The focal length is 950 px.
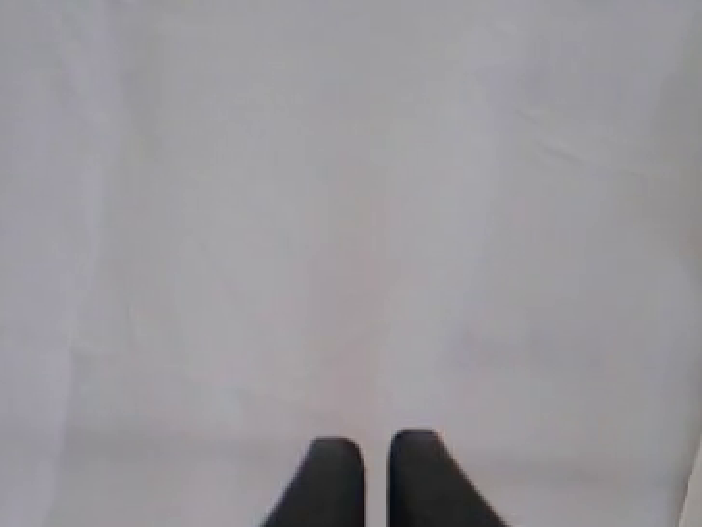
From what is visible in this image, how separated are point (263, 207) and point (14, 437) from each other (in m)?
0.25

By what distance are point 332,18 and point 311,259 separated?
17.0 cm

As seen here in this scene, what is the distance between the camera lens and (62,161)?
2.200 ft

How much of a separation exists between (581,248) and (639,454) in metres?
0.17

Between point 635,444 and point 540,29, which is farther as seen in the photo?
point 635,444

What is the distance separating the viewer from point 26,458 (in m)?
0.70

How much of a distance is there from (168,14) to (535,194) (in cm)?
28.8

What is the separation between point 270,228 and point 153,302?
0.333 ft

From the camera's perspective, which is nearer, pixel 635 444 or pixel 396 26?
pixel 396 26

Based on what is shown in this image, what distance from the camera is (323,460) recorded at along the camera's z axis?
0.355 ft

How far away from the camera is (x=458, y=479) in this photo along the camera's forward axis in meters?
0.10

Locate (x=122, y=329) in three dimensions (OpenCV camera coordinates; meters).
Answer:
(-0.168, 0.048, 0.694)

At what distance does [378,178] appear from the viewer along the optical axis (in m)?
0.69

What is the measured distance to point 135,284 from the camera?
68.9 cm

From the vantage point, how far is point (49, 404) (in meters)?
0.70

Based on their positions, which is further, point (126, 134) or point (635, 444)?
point (635, 444)

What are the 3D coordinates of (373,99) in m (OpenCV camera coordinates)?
(0.016, -0.116, 0.675)

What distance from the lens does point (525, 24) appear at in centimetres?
67.1

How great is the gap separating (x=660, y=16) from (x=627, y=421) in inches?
11.70

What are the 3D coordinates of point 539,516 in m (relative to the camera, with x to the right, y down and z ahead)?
(0.145, 0.196, 0.735)

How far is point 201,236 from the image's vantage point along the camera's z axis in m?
0.69
